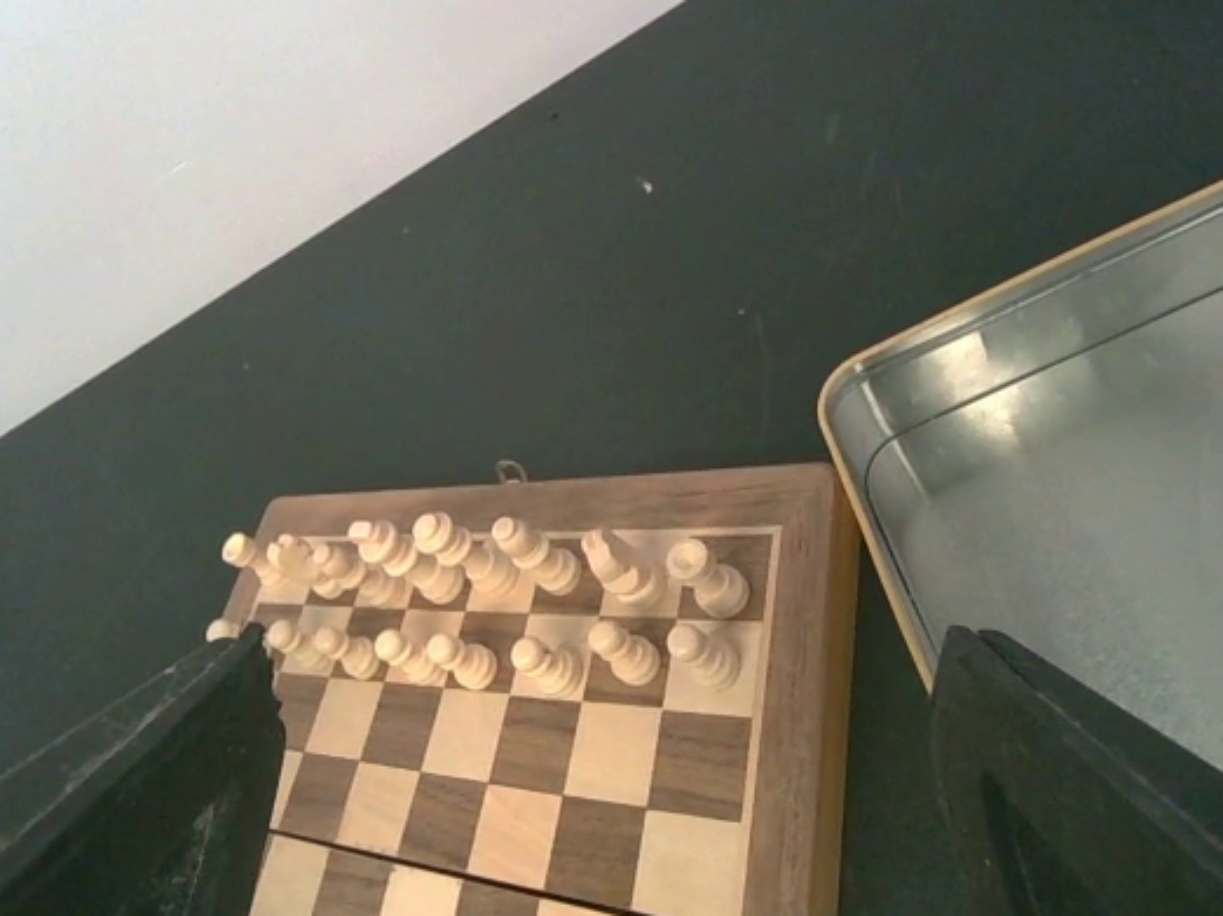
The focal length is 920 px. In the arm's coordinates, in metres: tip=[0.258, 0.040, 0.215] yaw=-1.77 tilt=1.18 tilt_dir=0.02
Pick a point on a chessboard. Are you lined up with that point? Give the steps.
Chessboard: at (673, 797)
Where the gripper would land if it went straight down: below the image
Error right in the image ≈ -0.077 m
Error up in the image ≈ 0.037 m
Image right, in the arm's axes = (cos(yaw), sin(yaw)) = (cos(-1.77), sin(-1.77)) = (-0.198, -0.980)
Image up, in the arm's axes = (-sin(yaw), cos(yaw)) = (0.980, -0.198)
Move = error right · image right + error up · image up = -0.077 · (-0.198, -0.980) + 0.037 · (0.980, -0.198) = (0.052, 0.068) m
New position = tip + move = (0.258, 0.040) + (0.052, 0.068) = (0.310, 0.108) m
Length of the move = √(0.052² + 0.068²) = 0.086 m
Lined up (within 0.02 m)? 0.086 ≥ 0.02, so no
